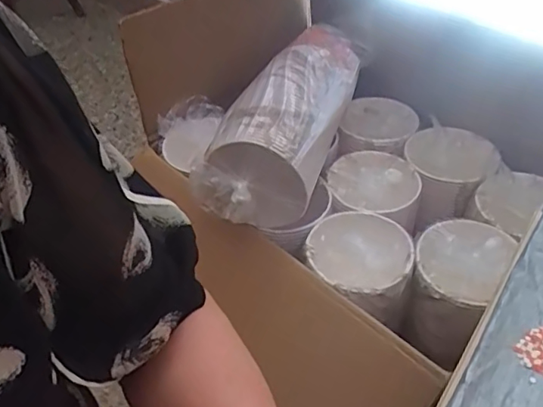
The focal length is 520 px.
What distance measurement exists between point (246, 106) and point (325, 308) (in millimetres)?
314

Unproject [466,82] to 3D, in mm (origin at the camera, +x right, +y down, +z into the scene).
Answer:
(373, -231, 1000)

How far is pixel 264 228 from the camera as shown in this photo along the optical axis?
82.8 centimetres

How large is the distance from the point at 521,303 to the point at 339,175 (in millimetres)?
463

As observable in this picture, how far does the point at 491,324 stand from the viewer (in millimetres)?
476

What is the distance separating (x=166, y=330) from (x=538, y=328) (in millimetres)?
349

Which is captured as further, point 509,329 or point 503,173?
point 503,173

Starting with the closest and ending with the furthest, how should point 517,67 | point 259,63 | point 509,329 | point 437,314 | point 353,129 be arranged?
point 509,329 < point 437,314 < point 517,67 < point 353,129 < point 259,63

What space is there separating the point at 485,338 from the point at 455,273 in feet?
1.023

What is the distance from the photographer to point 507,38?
80.4 cm

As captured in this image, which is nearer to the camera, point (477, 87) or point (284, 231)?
point (284, 231)

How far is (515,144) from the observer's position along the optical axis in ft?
3.563

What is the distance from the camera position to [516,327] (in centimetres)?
47.7

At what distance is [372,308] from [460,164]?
0.323m

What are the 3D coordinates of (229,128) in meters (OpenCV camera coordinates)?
(-0.060, -0.107, 0.752)

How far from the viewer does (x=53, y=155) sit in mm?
255

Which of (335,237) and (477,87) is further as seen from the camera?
(477,87)

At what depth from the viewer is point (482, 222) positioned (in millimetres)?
834

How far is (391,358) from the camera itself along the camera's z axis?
2.235 ft

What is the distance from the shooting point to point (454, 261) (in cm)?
77.6

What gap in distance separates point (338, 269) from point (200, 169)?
0.270 meters

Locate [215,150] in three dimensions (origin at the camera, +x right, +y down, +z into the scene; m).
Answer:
(-0.082, -0.077, 0.758)

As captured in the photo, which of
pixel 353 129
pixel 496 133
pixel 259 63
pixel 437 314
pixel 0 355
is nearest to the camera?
pixel 0 355
